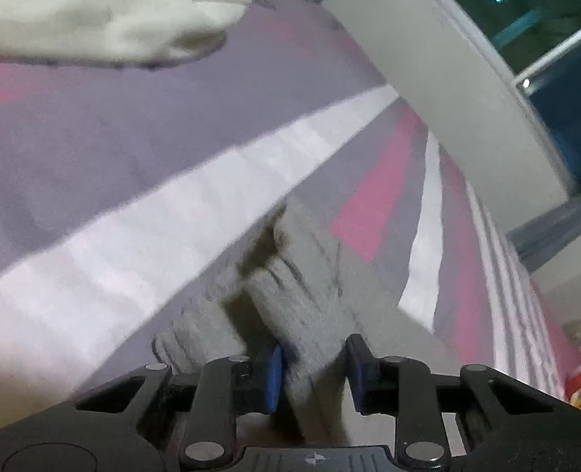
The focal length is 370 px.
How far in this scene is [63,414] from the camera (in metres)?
0.064

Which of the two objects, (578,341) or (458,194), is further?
(578,341)

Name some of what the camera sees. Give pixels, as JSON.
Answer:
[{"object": "pants", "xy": [300, 286]}, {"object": "dark window", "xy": [566, 31]}]

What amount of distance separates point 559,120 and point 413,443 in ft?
7.349

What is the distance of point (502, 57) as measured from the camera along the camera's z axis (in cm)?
161.2

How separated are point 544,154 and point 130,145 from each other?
215.9 cm

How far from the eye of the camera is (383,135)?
69.0 cm

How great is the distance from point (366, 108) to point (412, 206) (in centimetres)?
26.5

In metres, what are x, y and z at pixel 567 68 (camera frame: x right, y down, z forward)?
(1.475, -0.943, 1.491)

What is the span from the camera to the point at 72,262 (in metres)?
0.154

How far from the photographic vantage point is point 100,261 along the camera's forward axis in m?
0.166

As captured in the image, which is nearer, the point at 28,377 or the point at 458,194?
the point at 28,377

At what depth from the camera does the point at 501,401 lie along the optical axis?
0.077 meters

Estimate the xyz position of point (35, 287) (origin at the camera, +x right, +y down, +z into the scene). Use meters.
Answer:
(-0.109, 0.020, 0.133)

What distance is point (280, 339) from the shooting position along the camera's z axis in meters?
0.135

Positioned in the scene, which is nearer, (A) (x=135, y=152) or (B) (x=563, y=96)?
(A) (x=135, y=152)

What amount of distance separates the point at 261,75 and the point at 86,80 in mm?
261

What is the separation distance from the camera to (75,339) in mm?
135
